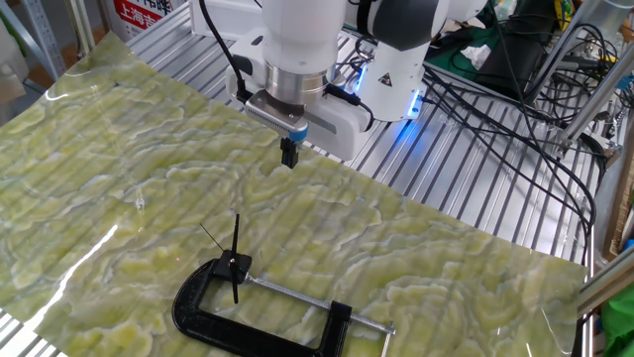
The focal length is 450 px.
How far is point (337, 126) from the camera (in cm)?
54.2
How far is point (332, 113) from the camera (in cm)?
53.5
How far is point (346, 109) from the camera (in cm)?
53.6
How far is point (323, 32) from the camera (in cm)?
45.0
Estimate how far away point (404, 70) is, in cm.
101.6
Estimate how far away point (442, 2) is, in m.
0.47
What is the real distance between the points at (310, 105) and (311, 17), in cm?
13.0
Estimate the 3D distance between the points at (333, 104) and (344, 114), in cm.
1.9
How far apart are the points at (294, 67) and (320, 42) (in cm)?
4.2
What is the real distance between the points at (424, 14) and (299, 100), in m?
0.16
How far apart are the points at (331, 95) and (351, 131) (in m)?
0.05
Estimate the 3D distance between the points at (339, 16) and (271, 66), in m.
0.09
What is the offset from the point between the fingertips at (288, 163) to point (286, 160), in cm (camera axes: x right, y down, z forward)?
-0.2, -0.4, -1.9
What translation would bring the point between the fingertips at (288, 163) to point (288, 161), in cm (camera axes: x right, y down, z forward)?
0.1, -0.2, -2.0
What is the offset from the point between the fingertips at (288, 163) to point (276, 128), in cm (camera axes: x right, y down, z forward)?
-1.3, -4.6, -6.2
